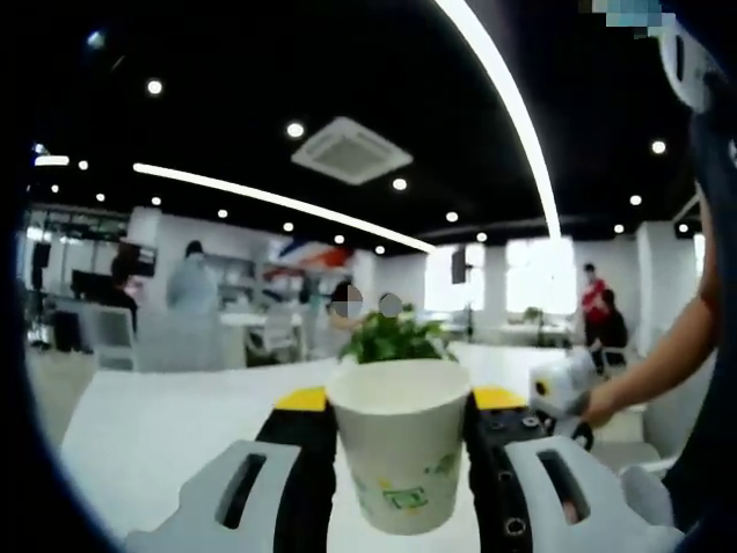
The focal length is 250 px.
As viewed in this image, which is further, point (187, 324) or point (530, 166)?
point (530, 166)

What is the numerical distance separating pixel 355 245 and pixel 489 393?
6.947 metres

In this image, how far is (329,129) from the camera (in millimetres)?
1852

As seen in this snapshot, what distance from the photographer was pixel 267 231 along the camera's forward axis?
17.100ft

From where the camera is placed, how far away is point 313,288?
4.578m

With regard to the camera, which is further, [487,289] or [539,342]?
[487,289]

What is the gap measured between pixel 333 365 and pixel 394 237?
4553mm

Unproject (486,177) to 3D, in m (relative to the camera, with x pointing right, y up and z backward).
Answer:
(1.614, 1.402, -2.982)

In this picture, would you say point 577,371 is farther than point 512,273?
No

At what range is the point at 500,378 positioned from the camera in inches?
36.83

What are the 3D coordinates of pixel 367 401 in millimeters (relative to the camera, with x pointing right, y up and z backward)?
(-1, -47, -84)

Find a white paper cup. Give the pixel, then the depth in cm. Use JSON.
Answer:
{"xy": [401, 456], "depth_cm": 7.3}

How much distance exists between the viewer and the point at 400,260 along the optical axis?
6732 millimetres

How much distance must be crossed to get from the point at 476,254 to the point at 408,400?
6028 millimetres

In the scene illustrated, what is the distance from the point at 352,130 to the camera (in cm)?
185.7

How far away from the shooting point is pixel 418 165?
2955 millimetres

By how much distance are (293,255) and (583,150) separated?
229.46 inches

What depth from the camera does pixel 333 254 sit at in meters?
6.378
